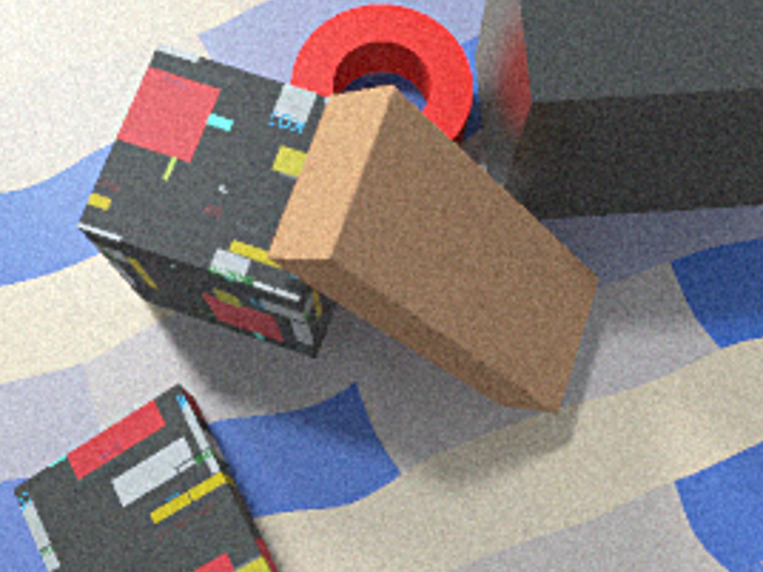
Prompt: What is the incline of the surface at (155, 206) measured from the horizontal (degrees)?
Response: 0

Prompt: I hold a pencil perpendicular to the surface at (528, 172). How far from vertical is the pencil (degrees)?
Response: 90

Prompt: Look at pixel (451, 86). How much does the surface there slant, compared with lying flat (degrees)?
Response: 0

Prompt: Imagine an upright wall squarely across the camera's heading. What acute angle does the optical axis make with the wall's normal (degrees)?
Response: 72

